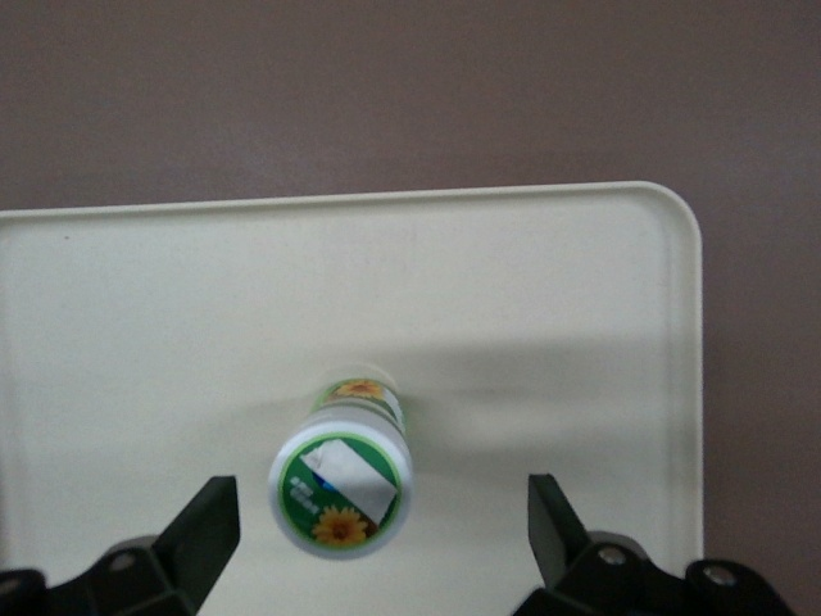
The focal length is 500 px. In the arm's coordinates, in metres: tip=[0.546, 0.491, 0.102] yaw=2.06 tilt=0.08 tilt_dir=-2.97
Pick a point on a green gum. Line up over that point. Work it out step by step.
Green gum: at (341, 494)
Spot straight below the gripper: (388, 448)
Gap right in the picture: about -0.017 m
Gap up in the picture: about -0.016 m
Picture right, in the arm's axes = (cos(yaw), sin(yaw)) = (cos(2.06), sin(2.06)) = (-0.470, 0.883)
Picture up, in the arm's axes = (-sin(yaw), cos(yaw)) = (-0.883, -0.470)
Move = gap right * picture right + gap up * picture up = -0.017 * (-0.470, 0.883) + (-0.016) * (-0.883, -0.470) = (0.022, -0.007) m
Target = tip + move = (0.546, 0.491) + (0.022, -0.007) = (0.568, 0.484) m
Distance to move = sqrt(0.022^2 + (-0.007)^2) = 0.023 m
Already lined up (within 0.02 m)? 0.023 >= 0.02, so no
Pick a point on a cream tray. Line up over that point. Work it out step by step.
Cream tray: at (168, 295)
Spot straight below the gripper: (388, 448)
Gap right in the picture: about -0.118 m
Gap up in the picture: about 0.057 m
Picture right, in the arm's axes = (cos(yaw), sin(yaw)) = (cos(2.06), sin(2.06)) = (-0.470, 0.883)
Picture up, in the arm's axes = (-sin(yaw), cos(yaw)) = (-0.883, -0.470)
Move = gap right * picture right + gap up * picture up = -0.118 * (-0.470, 0.883) + 0.057 * (-0.883, -0.470) = (0.005, -0.131) m
Target = tip + move = (0.546, 0.491) + (0.005, -0.131) = (0.551, 0.360) m
Distance to move = sqrt(0.005^2 + (-0.131)^2) = 0.131 m
Already lined up (within 0.02 m)? 0.131 >= 0.02, so no
